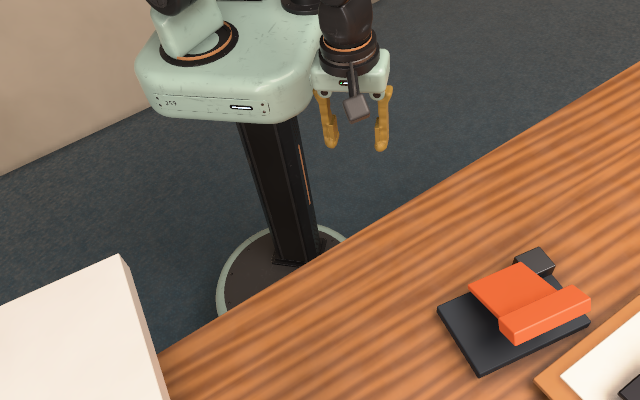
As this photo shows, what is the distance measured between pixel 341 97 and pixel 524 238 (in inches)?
60.23

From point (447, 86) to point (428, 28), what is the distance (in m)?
0.43

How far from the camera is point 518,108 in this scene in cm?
202.4

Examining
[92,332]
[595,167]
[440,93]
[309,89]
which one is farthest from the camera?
[440,93]

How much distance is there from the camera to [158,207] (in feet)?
6.23

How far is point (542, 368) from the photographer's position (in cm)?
62.5

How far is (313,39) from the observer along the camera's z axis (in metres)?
0.74

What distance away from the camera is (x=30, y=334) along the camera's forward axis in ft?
2.10

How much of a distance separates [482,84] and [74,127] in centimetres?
169.9

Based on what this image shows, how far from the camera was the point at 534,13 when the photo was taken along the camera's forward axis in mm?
2409

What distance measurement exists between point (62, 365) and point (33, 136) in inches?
68.68

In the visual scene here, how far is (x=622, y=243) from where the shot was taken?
2.365ft

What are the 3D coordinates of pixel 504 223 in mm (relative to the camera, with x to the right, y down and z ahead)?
(273, 35, 762)

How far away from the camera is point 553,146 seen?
0.85m

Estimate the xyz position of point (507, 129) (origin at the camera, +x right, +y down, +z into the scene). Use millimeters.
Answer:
(712, -268, 1959)

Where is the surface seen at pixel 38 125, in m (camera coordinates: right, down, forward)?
(-1.118, -0.296, 2.050)

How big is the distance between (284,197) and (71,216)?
1.10 meters

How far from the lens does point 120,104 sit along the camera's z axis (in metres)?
2.19

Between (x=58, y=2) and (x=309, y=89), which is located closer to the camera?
(x=309, y=89)

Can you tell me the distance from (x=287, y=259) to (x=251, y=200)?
495 mm

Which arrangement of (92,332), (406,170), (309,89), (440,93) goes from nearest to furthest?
(92,332) → (309,89) → (406,170) → (440,93)

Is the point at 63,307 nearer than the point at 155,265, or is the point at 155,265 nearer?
the point at 63,307

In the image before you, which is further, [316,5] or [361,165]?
[361,165]
